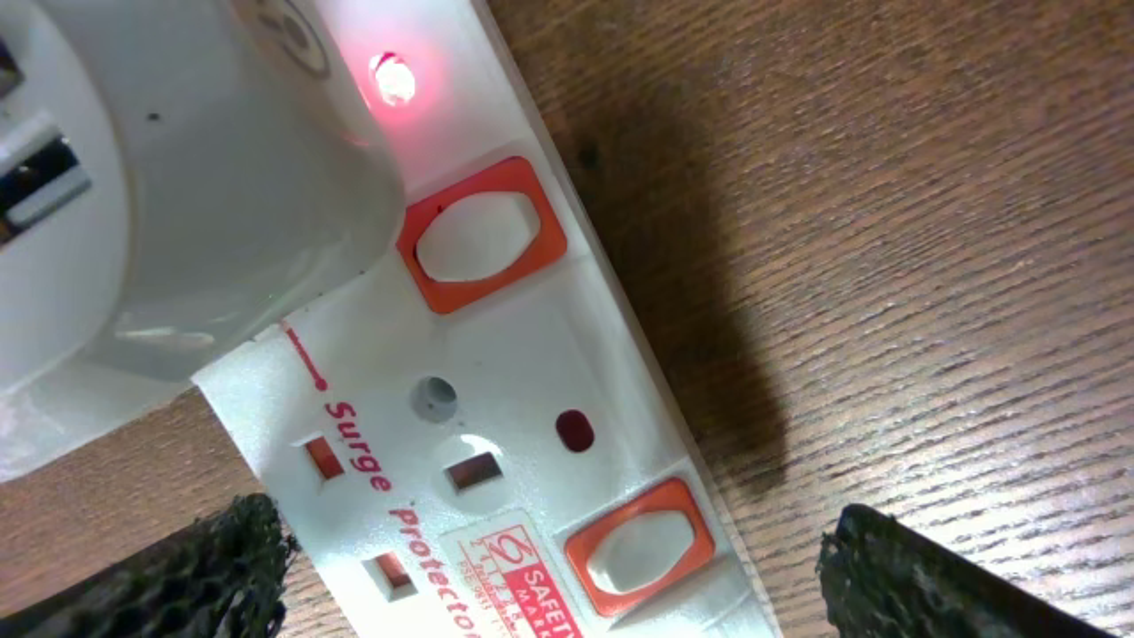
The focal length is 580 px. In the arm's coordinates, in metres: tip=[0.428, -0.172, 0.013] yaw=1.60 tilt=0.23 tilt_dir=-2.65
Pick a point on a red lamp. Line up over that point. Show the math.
Red lamp: pixel (390, 78)
Spot straight below the gripper: (561, 528)
Offset right in the image ≈ -0.022 m
Offset up in the image ≈ 0.069 m
Image right, in the arm's axes = (cos(yaw), sin(yaw)) = (cos(1.60), sin(1.60)) = (-0.029, 1.000)
Image up, in the arm's axes = (-sin(yaw), cos(yaw)) = (-1.000, -0.029)
Move = offset right × image right + offset up × image up = -0.022 × (-0.029, 1.000) + 0.069 × (-1.000, -0.029) = (-0.068, -0.024) m
Goal = tip + move = (0.428, -0.172) + (-0.068, -0.024) = (0.360, -0.196) m
Distance to move = √((-0.068)² + (-0.024)²) = 0.072 m
Lined up already (within 0.02 m)? 0.072 ≥ 0.02, so no
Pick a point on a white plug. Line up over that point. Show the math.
White plug: pixel (176, 195)
Spot straight below the gripper: (561, 528)
Offset right in the image ≈ -0.028 m
Offset up in the image ≈ 0.054 m
Image right, in the arm's axes = (cos(yaw), sin(yaw)) = (cos(1.60), sin(1.60)) = (-0.029, 1.000)
Image up, in the arm's axes = (-sin(yaw), cos(yaw)) = (-1.000, -0.029)
Move = offset right × image right + offset up × image up = -0.028 × (-0.029, 1.000) + 0.054 × (-1.000, -0.029) = (-0.053, -0.030) m
Goal = tip + move = (0.428, -0.172) + (-0.053, -0.030) = (0.375, -0.202) m
Distance to move = √((-0.053)² + (-0.030)²) = 0.061 m
Lined up already (within 0.02 m)? 0.061 ≥ 0.02, so no
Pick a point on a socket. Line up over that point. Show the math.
Socket: pixel (516, 408)
Spot straight below the gripper: (561, 528)
Offset right in the image ≈ -0.005 m
Offset up in the image ≈ 0.023 m
Image right, in the arm's axes = (cos(yaw), sin(yaw)) = (cos(1.60), sin(1.60)) = (-0.029, 1.000)
Image up, in the arm's axes = (-sin(yaw), cos(yaw)) = (-1.000, -0.029)
Move = offset right × image right + offset up × image up = -0.005 × (-0.029, 1.000) + 0.023 × (-1.000, -0.029) = (-0.023, -0.006) m
Goal = tip + move = (0.428, -0.172) + (-0.023, -0.006) = (0.405, -0.178) m
Distance to move = √((-0.023)² + (-0.006)²) = 0.024 m
Lined up already (within 0.02 m)? 0.024 ≥ 0.02, so no
